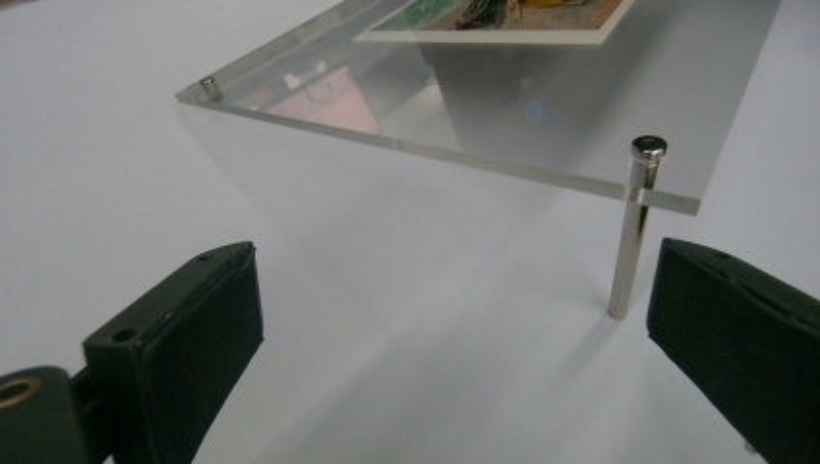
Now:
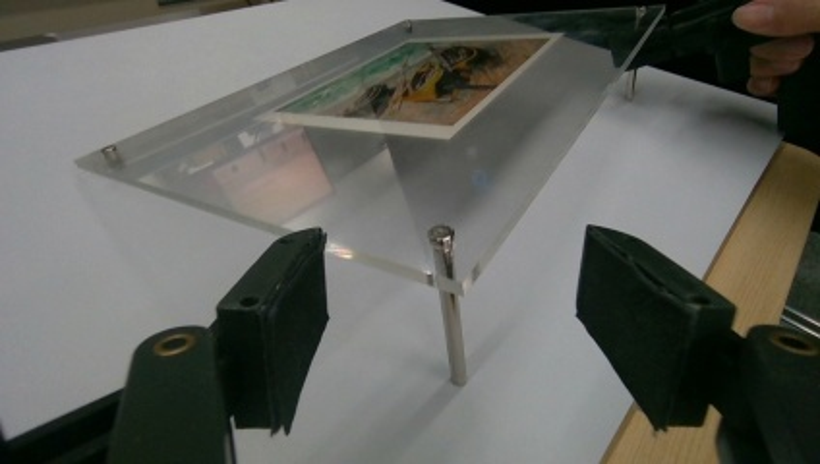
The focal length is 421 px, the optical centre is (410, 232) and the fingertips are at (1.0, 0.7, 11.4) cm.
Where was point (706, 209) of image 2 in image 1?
out of view
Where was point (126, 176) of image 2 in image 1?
[229, 107]
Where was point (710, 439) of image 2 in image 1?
out of view
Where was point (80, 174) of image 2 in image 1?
[181, 109]
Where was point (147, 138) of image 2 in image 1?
[242, 64]
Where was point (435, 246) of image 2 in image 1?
[639, 159]
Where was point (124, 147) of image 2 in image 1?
[220, 77]
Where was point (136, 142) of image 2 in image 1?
[231, 70]
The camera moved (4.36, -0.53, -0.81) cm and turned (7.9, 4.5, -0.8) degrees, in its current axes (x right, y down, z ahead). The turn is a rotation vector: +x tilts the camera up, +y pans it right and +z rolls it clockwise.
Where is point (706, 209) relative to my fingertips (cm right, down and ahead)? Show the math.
Match in image 1: out of view, so can't triangulate
Depth ≈ 24.3 cm
Right of the camera ≈ 17.3 cm
Down from the camera ≈ -1.3 cm
Offset = (right, down, depth) - fingertips = (17.3, -1.3, 24.3) - (1.0, 0.7, 11.4) = (16.3, -2.0, 12.9) cm
Would the fingertips close on that exact spot? no
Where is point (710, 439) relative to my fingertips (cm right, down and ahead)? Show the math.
Match in image 1: out of view, so can't triangulate
Depth ≈ 14.4 cm
Right of the camera ≈ 10.4 cm
Down from the camera ≈ 7.2 cm
Offset = (right, down, depth) - fingertips = (10.4, 7.2, 14.4) - (1.0, 0.7, 11.4) = (9.4, 6.5, 3.0) cm
Would the fingertips close on that exact spot? no
